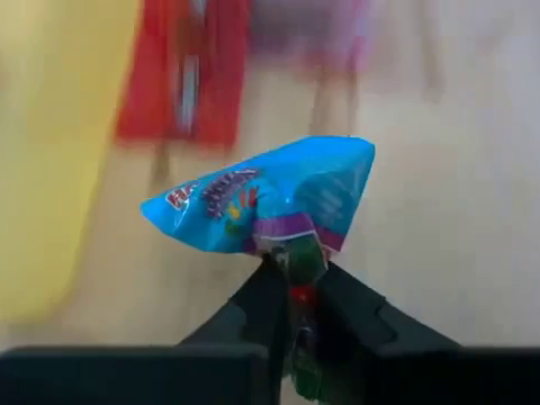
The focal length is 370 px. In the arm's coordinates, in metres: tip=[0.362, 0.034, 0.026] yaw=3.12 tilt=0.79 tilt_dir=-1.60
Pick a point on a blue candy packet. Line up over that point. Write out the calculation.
Blue candy packet: pixel (266, 203)
Spot straight below the gripper: (296, 269)
Gap right in the picture ≈ -0.009 m
Gap up in the picture ≈ 0.012 m
Picture right, in the arm's axes = (cos(yaw), sin(yaw)) = (cos(3.12), sin(3.12)) = (-1.000, 0.022)
Picture up, in the arm's axes = (-sin(yaw), cos(yaw)) = (-0.022, -1.000)
Move = gap right × picture right + gap up × picture up = -0.009 × (-1.000, 0.022) + 0.012 × (-0.022, -1.000) = (0.009, -0.012) m
Goal = tip + move = (0.362, 0.034) + (0.009, -0.012) = (0.371, 0.022) m
Length of the move = √(0.009² + (-0.012)²) = 0.015 m
Already lined up (within 0.02 m)? 0.015 < 0.02, so yes
